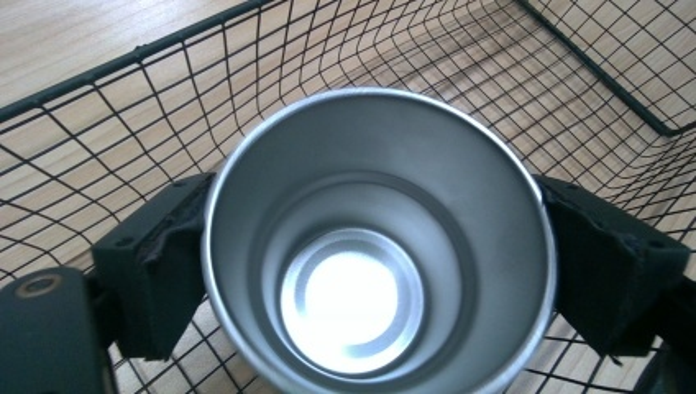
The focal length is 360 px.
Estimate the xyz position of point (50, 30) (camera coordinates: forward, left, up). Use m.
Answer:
(0.184, 0.154, 0.087)

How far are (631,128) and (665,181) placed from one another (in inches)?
1.45

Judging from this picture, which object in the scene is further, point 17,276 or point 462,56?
point 462,56

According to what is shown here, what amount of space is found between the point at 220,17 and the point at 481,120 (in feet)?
0.501

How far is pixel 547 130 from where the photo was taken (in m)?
0.208

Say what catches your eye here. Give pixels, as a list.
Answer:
- steel cup [373,247]

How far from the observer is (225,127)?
0.584 ft

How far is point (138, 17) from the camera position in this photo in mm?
195

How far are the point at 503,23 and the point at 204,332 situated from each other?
0.252m

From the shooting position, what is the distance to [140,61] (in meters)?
0.094

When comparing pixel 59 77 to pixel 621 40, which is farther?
pixel 621 40

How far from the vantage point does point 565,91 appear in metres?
0.222

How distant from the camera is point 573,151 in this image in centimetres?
20.5

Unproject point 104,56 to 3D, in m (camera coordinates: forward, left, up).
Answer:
(0.184, 0.126, 0.073)

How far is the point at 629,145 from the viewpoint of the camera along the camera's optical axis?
216 mm

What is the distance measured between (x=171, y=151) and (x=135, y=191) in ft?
0.086

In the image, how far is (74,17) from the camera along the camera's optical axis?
0.189 metres

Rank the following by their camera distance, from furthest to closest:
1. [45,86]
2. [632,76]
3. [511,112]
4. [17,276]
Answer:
[632,76] → [511,112] → [45,86] → [17,276]
